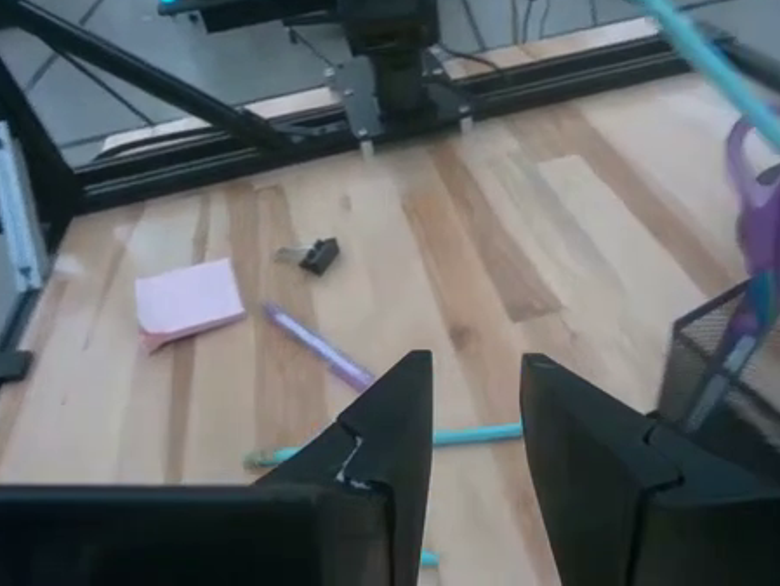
the teal pen located at (687, 39) forward separation from the fingertips along the gripper's axis: 4.1 inches
lateral correction for the small black clip located at (315, 256): left
end effector lateral offset to the teal pen located at (687, 39): right by 3.0 inches
